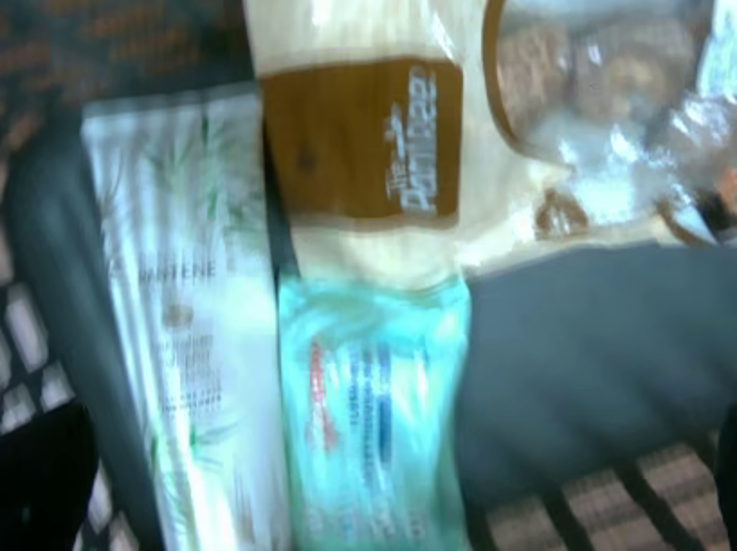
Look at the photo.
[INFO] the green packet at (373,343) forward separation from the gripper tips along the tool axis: 13 cm.
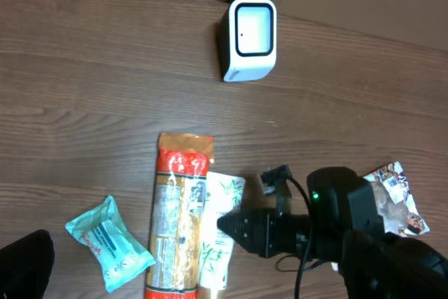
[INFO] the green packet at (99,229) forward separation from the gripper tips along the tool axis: 24 cm.
